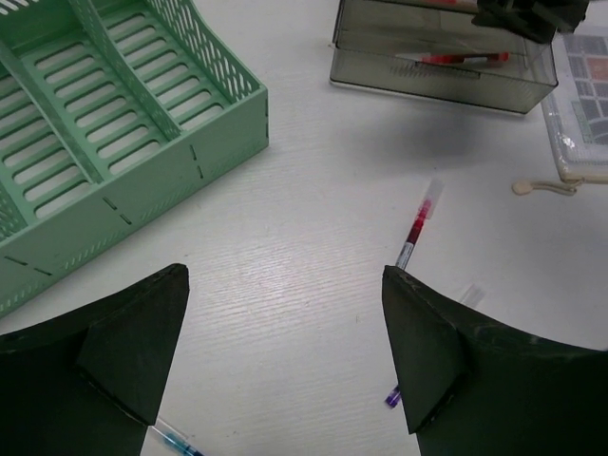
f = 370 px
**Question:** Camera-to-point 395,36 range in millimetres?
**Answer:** 448 mm.

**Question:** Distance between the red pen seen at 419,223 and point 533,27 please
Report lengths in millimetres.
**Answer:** approx 188 mm

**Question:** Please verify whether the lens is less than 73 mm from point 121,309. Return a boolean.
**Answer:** False

